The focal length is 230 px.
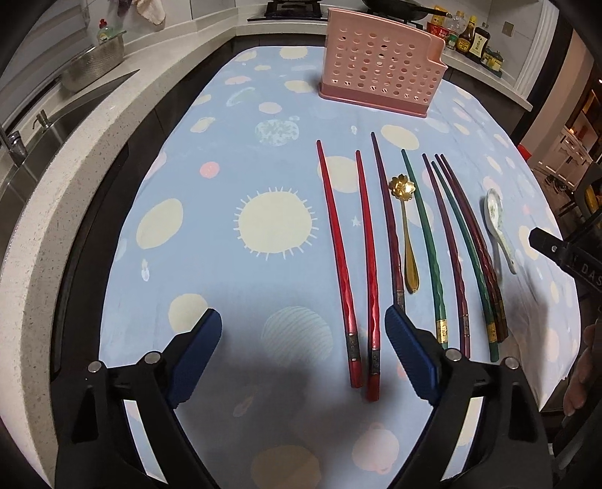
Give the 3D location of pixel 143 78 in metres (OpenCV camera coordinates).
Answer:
(-0.271, -0.284, 0.247)

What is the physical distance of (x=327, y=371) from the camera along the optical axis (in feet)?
0.457

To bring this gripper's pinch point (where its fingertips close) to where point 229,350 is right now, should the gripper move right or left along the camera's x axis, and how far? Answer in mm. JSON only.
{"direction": "left", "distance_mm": 49}

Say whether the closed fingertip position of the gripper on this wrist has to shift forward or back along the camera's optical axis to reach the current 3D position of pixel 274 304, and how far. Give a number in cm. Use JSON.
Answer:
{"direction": "forward", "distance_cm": 2.9}

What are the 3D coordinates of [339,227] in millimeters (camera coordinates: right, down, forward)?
(32, -14, 192)

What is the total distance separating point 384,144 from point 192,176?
222mm

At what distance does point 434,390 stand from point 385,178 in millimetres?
204

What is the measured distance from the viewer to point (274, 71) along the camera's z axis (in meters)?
0.341

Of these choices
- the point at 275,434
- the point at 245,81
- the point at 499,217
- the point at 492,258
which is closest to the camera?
the point at 275,434

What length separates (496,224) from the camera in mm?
206

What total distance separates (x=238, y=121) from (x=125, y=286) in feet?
0.737

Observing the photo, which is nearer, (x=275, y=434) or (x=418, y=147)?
(x=275, y=434)

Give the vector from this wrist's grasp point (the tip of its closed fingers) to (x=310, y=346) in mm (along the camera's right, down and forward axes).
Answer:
(6, 35, 17)

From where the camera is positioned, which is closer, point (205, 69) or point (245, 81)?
point (245, 81)

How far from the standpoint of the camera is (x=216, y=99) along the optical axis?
0.283 metres

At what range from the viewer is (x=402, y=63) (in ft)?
0.737

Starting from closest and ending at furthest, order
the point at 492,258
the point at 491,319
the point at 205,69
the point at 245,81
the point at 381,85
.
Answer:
the point at 491,319 → the point at 492,258 → the point at 381,85 → the point at 245,81 → the point at 205,69

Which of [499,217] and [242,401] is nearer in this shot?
[242,401]

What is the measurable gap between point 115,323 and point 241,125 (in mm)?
250

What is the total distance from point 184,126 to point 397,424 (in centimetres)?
38.7

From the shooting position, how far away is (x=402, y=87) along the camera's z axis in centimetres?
26.1

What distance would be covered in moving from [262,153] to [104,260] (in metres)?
0.214

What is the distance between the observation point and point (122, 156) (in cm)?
21.4

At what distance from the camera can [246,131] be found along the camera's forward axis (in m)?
0.242

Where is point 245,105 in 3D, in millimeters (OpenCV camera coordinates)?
(-77, -191, 272)

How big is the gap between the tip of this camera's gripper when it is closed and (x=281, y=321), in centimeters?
3.3

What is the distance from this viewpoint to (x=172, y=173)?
208 millimetres
